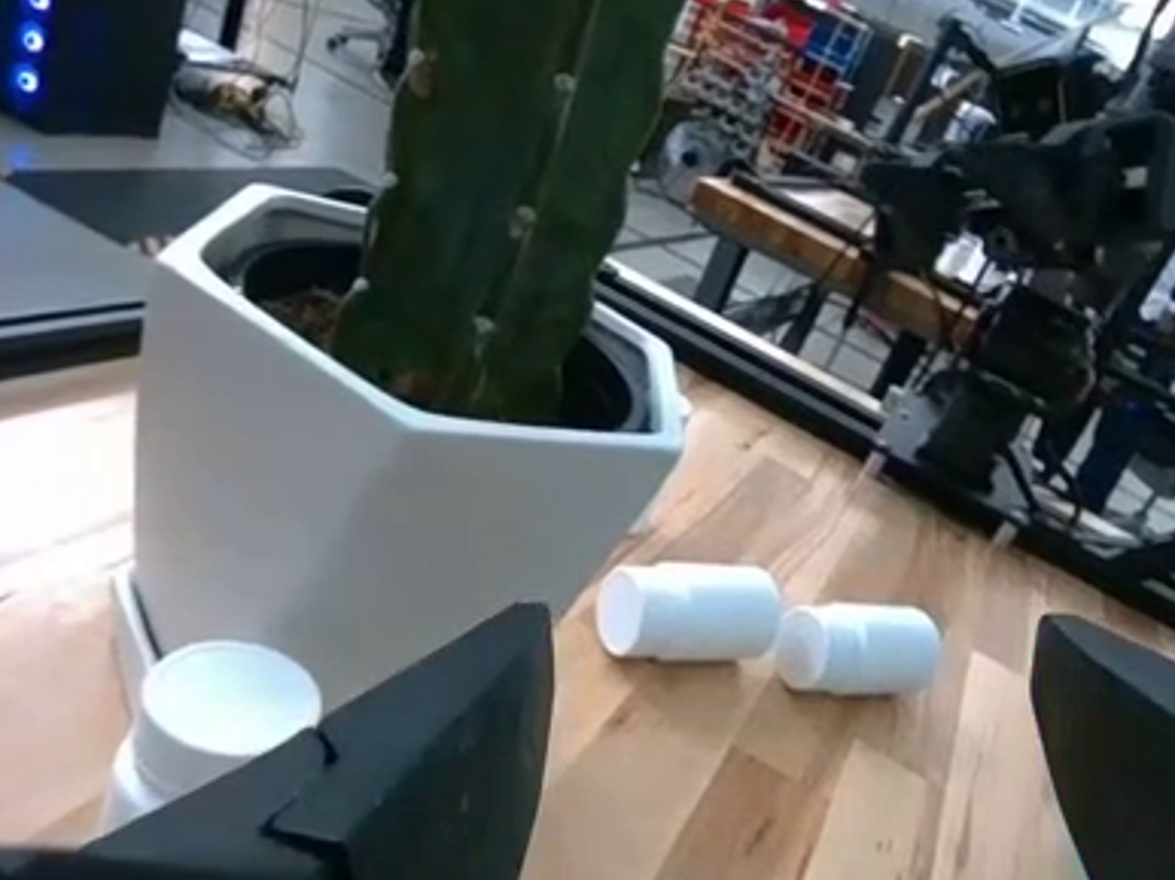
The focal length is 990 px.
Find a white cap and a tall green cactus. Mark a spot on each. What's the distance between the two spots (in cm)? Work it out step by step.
White cap: pixel (229, 701), depth ≈ 20.6 cm
Tall green cactus: pixel (546, 10), depth ≈ 20.9 cm
Gap in the image plane ≈ 16.1 cm
Depth gap = 20.9 − 20.6 = 0.3 cm
Straight-line distance = √(gap in the image plane² + depth gap²) = √(16.1² + 0.3²) = 16.1 cm
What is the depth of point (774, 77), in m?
4.012
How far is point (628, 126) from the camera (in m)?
0.240
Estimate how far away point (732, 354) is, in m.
0.794
